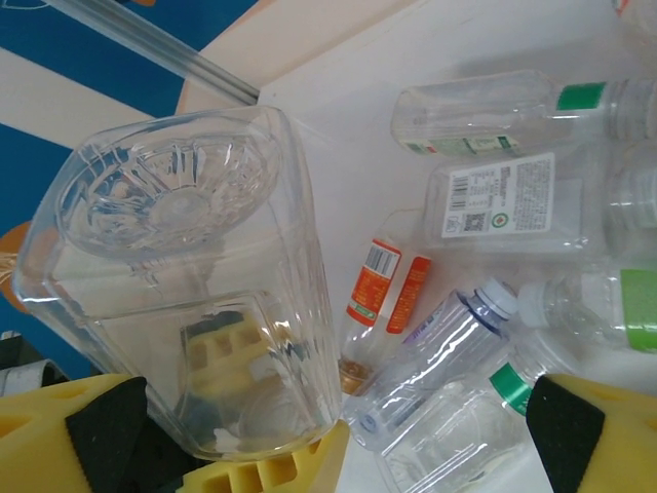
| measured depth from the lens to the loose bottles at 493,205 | 31 centimeters. |
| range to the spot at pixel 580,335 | 26 centimeters. |
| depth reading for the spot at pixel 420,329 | 33 centimeters. |
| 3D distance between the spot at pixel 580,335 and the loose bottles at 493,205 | 11 centimeters. |
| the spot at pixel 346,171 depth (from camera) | 53 centimeters. |
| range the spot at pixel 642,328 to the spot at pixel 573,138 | 14 centimeters. |
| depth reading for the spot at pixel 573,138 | 28 centimeters. |
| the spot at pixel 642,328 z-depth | 22 centimeters. |
